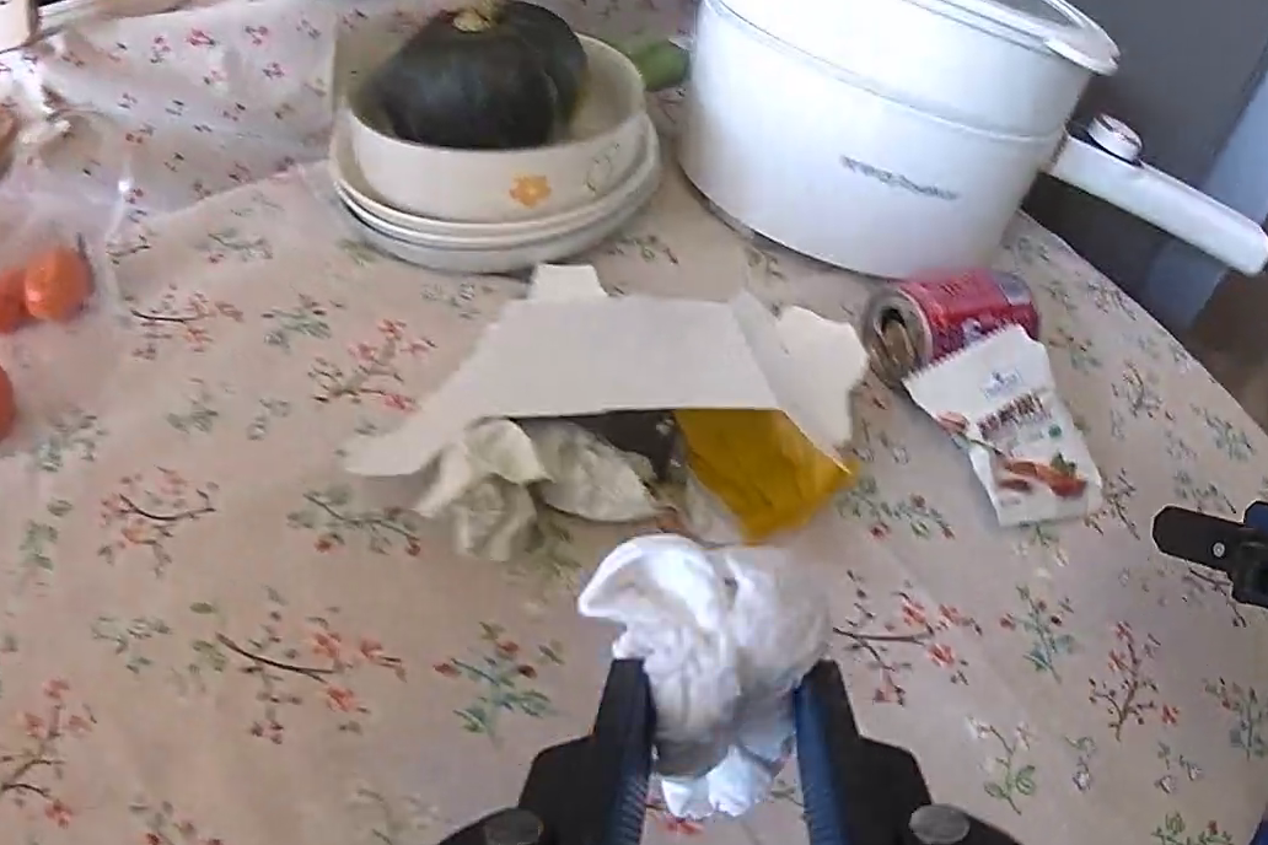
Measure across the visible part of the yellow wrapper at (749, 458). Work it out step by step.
Physical size ~ 4.1 cm
Endpoints: (711, 491), (791, 422)
Size in pixels = sqrt((791 - 711)**2 + (491 - 422)**2) = 106 px
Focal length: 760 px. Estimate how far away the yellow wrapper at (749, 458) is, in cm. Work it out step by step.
Distance = focal length * physical size / size in pixels = 760 * 4.1 / 106 = 29.4 cm
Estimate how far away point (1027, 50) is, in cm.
28.2
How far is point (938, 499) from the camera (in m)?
0.325
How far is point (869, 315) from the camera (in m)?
0.367
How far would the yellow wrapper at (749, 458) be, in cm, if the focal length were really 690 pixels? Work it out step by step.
Distance = focal length * physical size / size in pixels = 690 * 4.1 / 106 = 26.7 cm
